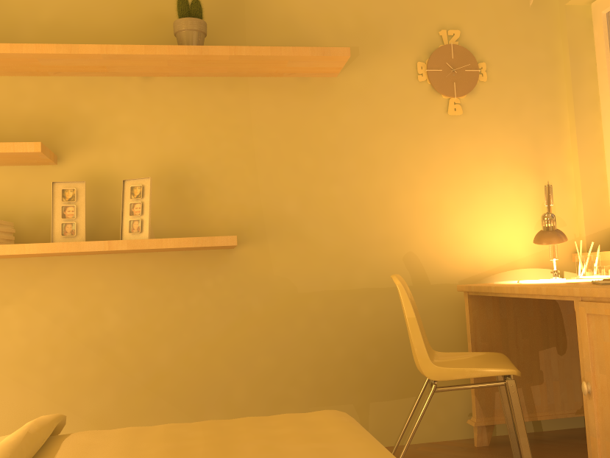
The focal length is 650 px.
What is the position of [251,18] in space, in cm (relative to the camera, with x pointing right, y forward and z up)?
(-25, 306, 99)

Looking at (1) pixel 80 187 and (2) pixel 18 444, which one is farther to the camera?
(1) pixel 80 187

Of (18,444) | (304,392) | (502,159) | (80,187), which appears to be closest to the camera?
(18,444)

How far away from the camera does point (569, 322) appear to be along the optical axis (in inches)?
119

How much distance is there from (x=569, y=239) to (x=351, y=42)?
1454mm

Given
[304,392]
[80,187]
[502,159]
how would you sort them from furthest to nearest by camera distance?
[502,159], [304,392], [80,187]

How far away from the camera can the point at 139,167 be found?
2932 mm

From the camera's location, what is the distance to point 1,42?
2.88m

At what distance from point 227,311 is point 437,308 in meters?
0.99

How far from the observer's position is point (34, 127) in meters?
2.87

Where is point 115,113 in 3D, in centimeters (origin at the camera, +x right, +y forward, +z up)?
(-85, 293, 52)

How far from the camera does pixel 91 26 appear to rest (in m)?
2.95

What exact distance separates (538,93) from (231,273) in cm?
178

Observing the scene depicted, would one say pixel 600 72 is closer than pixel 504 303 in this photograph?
No

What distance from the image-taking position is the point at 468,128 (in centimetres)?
319

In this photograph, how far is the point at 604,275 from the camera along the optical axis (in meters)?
2.82

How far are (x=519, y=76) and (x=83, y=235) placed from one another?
2.22 m

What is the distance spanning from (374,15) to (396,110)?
1.57ft

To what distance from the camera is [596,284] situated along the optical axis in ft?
7.24

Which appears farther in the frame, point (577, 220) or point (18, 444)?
point (577, 220)

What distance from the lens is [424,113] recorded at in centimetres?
316

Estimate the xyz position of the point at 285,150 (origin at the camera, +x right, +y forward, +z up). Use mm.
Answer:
(-93, 3041, 366)

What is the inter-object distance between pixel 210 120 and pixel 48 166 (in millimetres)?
732
